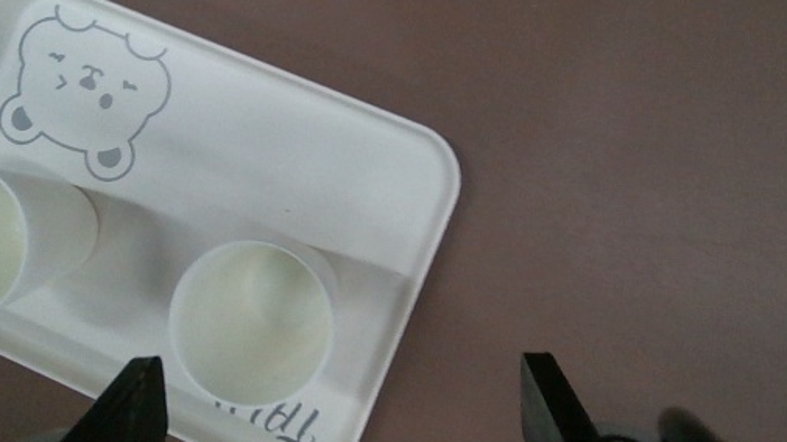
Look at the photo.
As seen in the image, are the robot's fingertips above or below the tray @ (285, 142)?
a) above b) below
b
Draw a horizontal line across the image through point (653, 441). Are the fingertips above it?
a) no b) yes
b
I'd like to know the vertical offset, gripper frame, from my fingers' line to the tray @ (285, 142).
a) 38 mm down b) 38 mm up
b
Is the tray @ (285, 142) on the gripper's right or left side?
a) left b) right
a
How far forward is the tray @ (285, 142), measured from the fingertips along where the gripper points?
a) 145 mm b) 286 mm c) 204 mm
c
